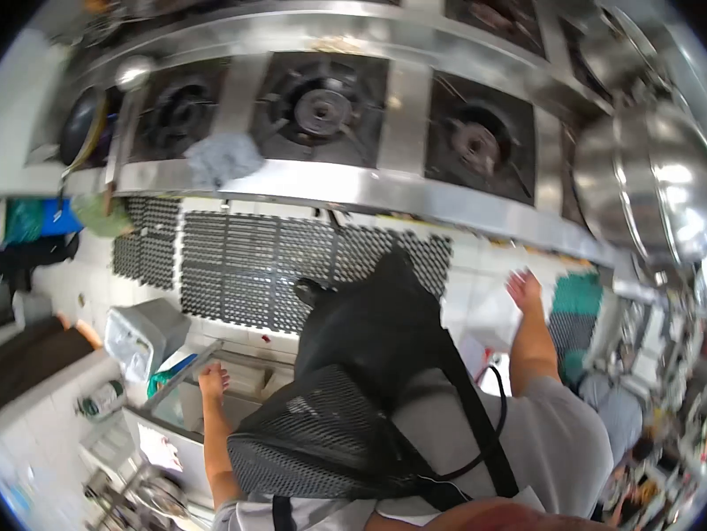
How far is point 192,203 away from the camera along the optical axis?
1232 mm

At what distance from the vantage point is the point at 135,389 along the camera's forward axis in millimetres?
1302

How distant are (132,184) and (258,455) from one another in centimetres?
79.0

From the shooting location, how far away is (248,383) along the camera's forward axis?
1119 millimetres

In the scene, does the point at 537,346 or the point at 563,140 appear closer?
the point at 537,346

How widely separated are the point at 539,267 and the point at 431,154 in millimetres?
1191

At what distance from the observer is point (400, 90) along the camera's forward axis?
1.667ft

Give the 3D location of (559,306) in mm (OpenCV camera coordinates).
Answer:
(1348, 251, 1395)

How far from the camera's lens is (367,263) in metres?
1.352

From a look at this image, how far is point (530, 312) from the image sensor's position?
50.8 centimetres

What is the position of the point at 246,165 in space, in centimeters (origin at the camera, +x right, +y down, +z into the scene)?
(-22.0, -20.8, 50.5)

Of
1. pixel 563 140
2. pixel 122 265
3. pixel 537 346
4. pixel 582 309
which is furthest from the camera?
pixel 582 309

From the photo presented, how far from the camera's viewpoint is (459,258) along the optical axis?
134.3 centimetres

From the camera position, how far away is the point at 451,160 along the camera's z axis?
1.719ft

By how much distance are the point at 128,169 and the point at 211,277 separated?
0.856 metres

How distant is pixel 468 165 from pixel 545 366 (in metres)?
0.482

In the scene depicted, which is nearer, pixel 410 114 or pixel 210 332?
pixel 410 114

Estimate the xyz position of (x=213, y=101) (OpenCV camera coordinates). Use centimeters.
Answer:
(-34.1, -40.5, 51.1)

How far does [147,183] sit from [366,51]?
667 millimetres

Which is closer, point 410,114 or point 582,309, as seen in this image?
point 410,114

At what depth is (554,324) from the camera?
4.658ft

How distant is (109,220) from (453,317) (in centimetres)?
208.0

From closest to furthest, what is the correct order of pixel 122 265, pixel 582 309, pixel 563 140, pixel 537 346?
pixel 537 346 < pixel 563 140 < pixel 122 265 < pixel 582 309
